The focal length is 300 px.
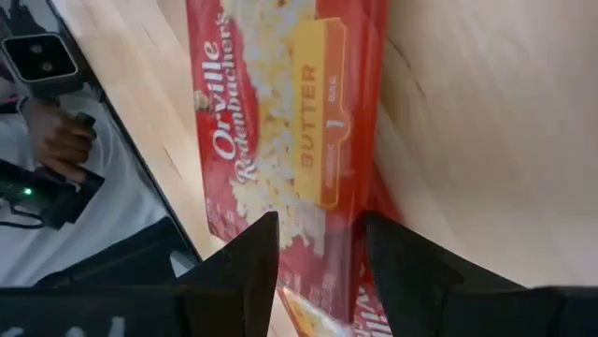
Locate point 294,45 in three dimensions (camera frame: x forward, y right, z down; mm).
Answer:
(100, -1, -41)

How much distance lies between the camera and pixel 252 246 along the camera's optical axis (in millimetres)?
78

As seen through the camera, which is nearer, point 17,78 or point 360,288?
point 360,288

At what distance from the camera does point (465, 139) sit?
91mm

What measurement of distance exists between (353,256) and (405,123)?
0.160ft

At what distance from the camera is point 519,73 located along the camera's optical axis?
3.03 inches

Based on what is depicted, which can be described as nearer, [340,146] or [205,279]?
[205,279]

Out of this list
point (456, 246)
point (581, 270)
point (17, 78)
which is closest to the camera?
point (581, 270)

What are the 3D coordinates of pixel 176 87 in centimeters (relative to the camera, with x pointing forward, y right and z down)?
(19.3, -7.7, -5.3)

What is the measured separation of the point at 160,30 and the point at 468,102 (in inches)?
6.80

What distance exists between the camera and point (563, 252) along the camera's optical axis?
85mm

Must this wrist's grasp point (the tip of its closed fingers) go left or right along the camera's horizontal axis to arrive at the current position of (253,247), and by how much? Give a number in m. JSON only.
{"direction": "left", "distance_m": 0.021}

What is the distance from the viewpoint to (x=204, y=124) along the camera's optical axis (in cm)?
14.4

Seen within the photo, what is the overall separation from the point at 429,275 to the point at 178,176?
0.22 meters

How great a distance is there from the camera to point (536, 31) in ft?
0.24

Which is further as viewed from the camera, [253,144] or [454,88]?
[253,144]

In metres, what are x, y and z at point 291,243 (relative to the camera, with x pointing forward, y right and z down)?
(0.120, -0.002, 0.029)

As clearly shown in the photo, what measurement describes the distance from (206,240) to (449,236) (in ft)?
0.65

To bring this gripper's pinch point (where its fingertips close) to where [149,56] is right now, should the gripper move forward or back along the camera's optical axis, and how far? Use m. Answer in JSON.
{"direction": "forward", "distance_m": 0.090}

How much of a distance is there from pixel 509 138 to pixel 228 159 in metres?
0.10

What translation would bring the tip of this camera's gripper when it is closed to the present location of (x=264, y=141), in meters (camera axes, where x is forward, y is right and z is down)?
(0.010, -0.023, -0.030)

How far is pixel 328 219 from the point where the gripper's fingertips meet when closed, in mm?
4

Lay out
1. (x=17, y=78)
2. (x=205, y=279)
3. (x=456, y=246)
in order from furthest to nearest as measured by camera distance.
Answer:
(x=17, y=78)
(x=456, y=246)
(x=205, y=279)

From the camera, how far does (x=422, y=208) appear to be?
10.9 centimetres

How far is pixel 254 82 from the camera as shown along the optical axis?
0.12m

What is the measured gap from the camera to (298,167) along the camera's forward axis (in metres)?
0.11
